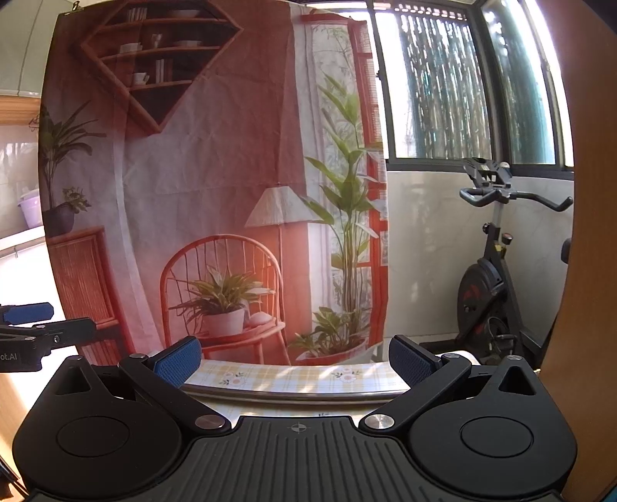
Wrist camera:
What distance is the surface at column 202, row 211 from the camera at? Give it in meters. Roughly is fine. Roughly 0.80 m from the viewpoint.
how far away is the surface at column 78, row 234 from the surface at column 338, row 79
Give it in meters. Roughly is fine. About 1.01 m apart.
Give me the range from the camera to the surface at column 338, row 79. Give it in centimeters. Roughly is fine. Looks like 89 cm.
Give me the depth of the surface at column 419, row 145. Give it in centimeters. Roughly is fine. 146 cm.
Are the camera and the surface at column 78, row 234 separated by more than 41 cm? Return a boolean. True
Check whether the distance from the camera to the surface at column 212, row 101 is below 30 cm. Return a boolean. False
